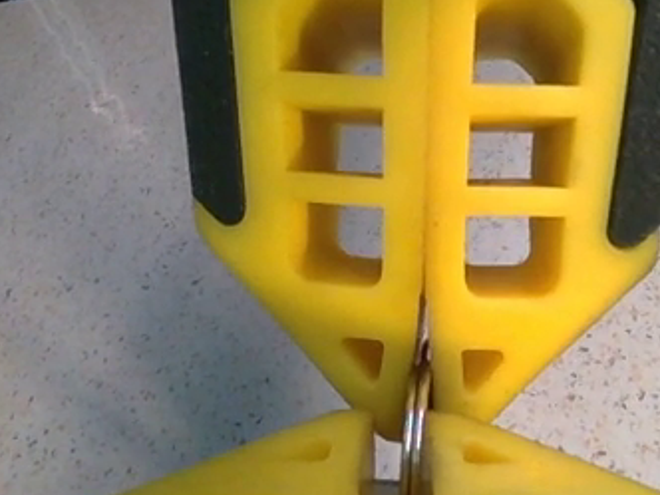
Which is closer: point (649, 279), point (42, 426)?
Point (649, 279).
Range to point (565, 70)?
8.1 centimeters.
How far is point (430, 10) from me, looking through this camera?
7.4 centimeters.
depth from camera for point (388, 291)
8.7 centimeters.
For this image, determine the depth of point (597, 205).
8.1 centimeters.
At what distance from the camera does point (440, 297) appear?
8.6 centimeters.
